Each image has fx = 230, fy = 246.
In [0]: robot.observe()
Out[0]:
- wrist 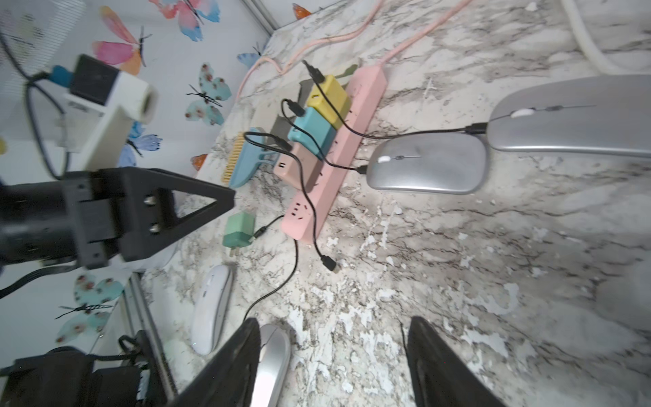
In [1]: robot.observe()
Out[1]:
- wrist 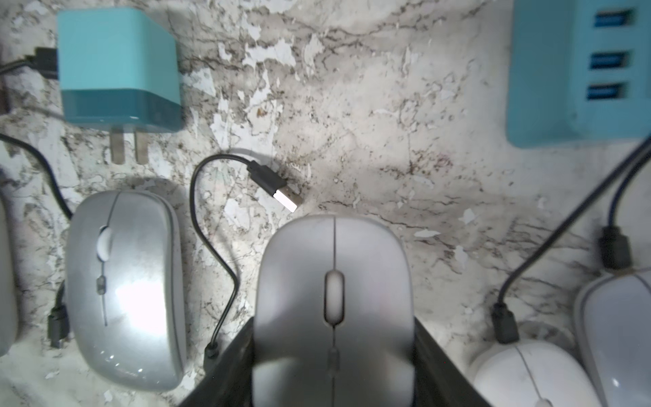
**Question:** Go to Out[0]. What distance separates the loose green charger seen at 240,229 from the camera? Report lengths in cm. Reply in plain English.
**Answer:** It's roughly 33.8 centimetres from the lens.

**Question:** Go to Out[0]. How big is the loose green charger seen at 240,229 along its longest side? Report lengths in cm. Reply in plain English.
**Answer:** About 6.6 centimetres.

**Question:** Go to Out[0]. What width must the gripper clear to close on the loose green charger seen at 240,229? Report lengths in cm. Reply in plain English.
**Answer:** That'd be about 4.5 centimetres.

